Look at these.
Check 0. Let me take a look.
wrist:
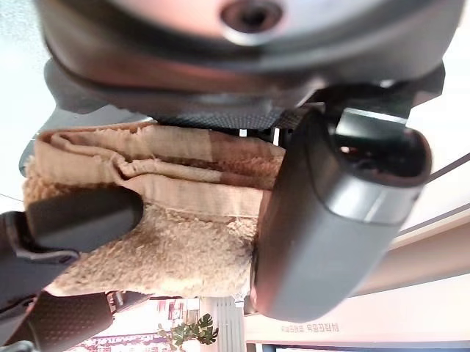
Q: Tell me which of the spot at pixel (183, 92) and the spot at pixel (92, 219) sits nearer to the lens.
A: The spot at pixel (183, 92)
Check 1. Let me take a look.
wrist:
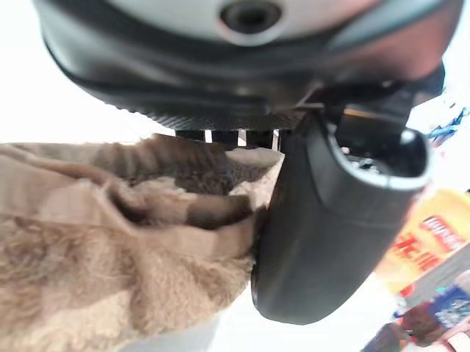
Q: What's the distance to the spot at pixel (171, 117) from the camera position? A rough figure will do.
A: Around 68 mm
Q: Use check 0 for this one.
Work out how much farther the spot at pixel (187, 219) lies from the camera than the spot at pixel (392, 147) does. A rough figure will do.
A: Around 45 mm
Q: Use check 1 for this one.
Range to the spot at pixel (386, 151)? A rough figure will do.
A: Around 57 mm
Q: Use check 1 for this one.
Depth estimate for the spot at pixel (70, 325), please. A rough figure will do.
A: Around 66 mm
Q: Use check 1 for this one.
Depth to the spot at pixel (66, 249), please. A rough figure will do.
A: Around 71 mm
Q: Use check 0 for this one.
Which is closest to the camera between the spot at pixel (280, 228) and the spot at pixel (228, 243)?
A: The spot at pixel (280, 228)
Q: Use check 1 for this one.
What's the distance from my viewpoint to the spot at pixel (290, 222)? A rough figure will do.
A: Around 63 mm
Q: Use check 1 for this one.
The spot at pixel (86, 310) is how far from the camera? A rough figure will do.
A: Around 69 mm
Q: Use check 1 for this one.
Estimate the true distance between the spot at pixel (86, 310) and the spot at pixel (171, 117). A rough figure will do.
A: Around 65 mm
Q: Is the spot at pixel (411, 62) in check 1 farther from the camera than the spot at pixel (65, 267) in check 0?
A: No
